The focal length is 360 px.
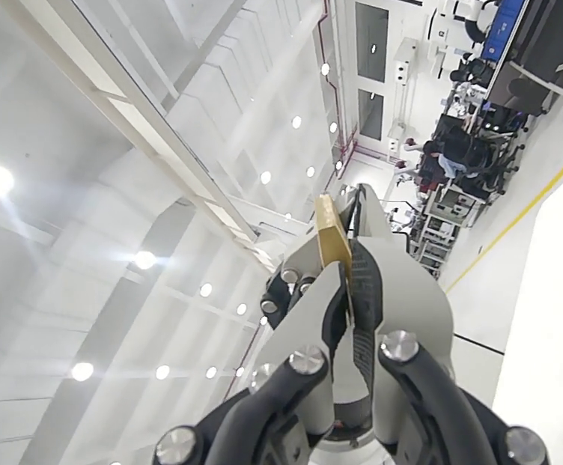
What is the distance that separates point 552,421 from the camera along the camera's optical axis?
0.308 meters

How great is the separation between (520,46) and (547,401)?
308.5 centimetres

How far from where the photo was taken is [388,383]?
0.264 feet

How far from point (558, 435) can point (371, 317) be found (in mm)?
347

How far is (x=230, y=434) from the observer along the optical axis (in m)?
0.067

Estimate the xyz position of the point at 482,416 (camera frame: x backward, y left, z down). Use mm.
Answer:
(-69, -44, 40)

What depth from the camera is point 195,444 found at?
7.1cm

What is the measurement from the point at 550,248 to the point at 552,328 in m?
0.138

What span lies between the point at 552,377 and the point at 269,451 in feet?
1.376

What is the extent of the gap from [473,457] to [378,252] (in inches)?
2.57

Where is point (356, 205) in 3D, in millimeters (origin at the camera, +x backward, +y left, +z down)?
(-159, -34, -13)

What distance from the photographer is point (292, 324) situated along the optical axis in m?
0.103

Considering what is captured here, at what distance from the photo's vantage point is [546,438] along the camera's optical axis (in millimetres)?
308

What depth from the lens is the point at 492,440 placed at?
63 millimetres

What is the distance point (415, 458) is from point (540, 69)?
3.448m

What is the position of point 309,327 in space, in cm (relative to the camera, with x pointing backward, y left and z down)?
(-10.0, -0.8, 2.7)

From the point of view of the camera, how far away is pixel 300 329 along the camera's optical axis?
10.1 centimetres

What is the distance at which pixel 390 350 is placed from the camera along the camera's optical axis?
3.18 inches
